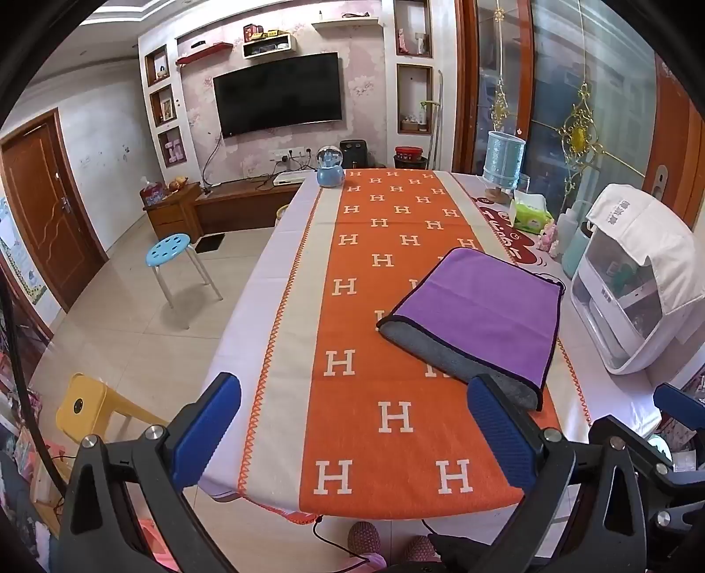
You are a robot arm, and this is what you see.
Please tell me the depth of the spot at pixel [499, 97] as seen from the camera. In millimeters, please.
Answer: about 947 millimeters
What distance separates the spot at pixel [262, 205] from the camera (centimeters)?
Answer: about 213.1 centimeters
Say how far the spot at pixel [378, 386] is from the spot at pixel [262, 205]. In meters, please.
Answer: about 2.135 meters
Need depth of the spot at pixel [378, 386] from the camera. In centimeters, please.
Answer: about 37.4 centimeters
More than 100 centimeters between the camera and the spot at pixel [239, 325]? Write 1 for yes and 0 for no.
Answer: 0
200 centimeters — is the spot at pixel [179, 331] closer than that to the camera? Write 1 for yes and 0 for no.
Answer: 1
